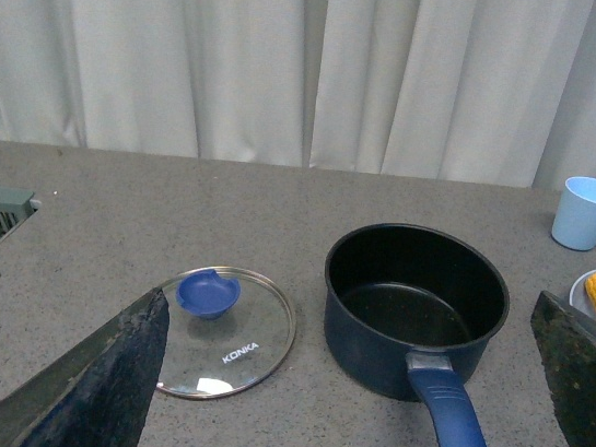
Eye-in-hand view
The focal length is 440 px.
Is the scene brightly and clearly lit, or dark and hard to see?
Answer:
The scene is brightly and clearly lit.
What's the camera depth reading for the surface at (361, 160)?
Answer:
0.749 m
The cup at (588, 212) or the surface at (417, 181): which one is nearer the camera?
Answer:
The cup at (588, 212)
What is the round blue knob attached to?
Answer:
The blue knob is on top of the round grey lid.
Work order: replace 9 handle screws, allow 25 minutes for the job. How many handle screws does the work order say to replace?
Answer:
The work order says to replace 9 handle screws.
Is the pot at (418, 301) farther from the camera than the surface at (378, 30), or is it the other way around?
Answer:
The surface at (378, 30)
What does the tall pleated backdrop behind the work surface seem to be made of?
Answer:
Fabric, like a curtain
